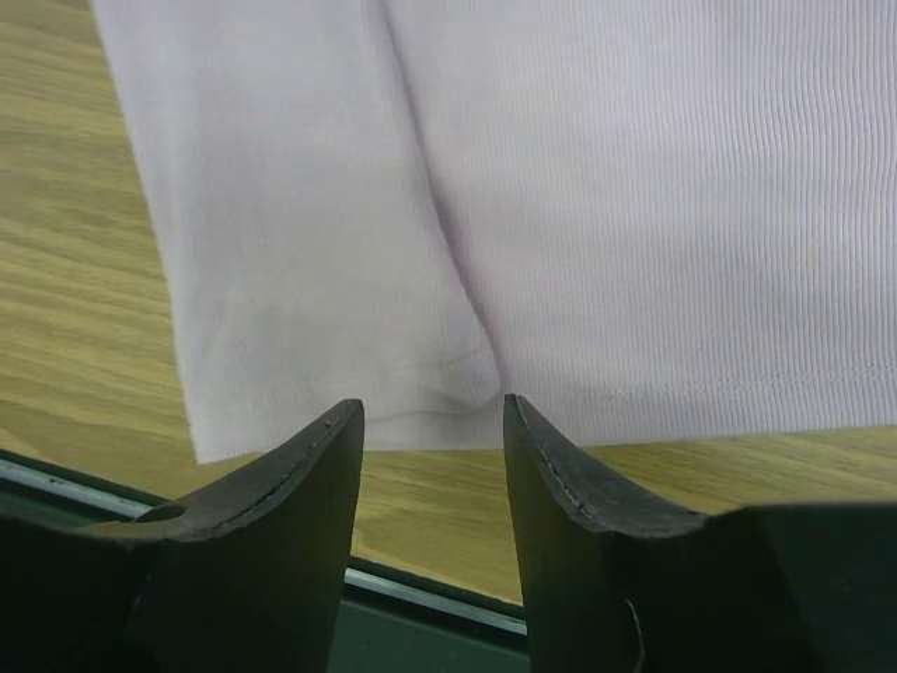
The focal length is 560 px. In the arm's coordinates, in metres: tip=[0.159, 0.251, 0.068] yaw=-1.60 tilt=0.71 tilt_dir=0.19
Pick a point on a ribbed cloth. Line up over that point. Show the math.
Ribbed cloth: at (611, 211)
Going straight down, the gripper lands at: (459, 372)
Offset right in the image ~ 0.048 m
Offset up in the image ~ 0.053 m
Image right, in the arm's axes = (cos(yaw), sin(yaw)) = (cos(-1.60), sin(-1.60)) = (-0.029, -1.000)
Image up, in the arm's axes = (-sin(yaw), cos(yaw)) = (1.000, -0.029)
Move = offset right * image right + offset up * image up = 0.048 * (-0.029, -1.000) + 0.053 * (1.000, -0.029) = (0.052, -0.050) m
Target = tip + move = (0.159, 0.251) + (0.052, -0.050) = (0.211, 0.201) m
Length of the move = sqrt(0.052**2 + (-0.050)**2) = 0.072 m
Lined up before the move (within 0.02 m)? 0.072 >= 0.02, so no
